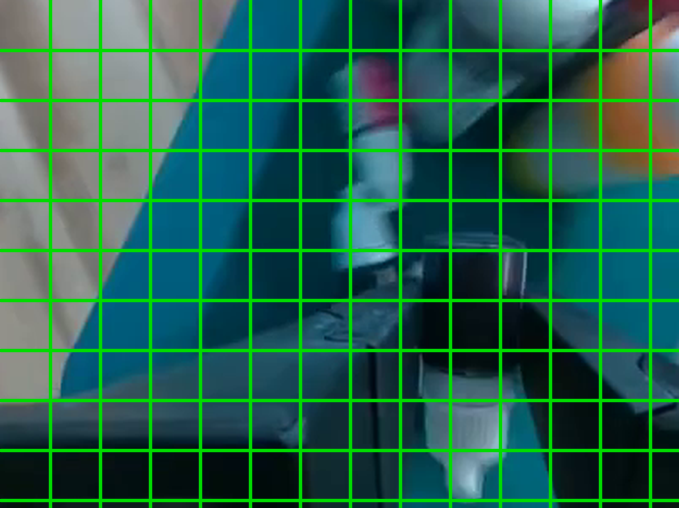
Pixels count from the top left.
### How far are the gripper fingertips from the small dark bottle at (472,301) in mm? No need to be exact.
15 mm

